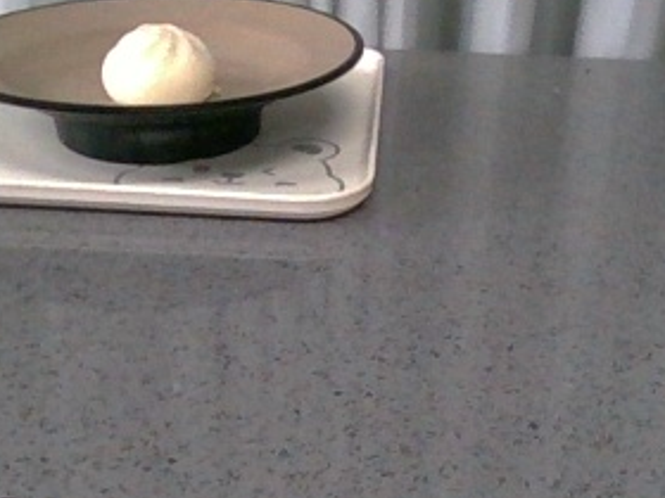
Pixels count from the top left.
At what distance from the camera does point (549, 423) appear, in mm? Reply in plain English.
Along the camera's viewing axis, point (549, 423) is 307 mm out.
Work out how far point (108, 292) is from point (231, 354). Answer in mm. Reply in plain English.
Point (231, 354) lies at a distance from point (108, 292) of about 69 mm.
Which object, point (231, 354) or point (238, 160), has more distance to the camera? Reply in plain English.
Between point (231, 354) and point (238, 160), the one lying at greater depth is point (238, 160).
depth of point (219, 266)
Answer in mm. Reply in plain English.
From where the picture was taken, point (219, 266) is about 402 mm away.
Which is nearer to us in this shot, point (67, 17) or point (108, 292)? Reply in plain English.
Point (67, 17) and point (108, 292) differ in depth, and the closer of them is point (108, 292).
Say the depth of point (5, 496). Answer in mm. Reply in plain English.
Point (5, 496) appears at a camera distance of 268 mm.
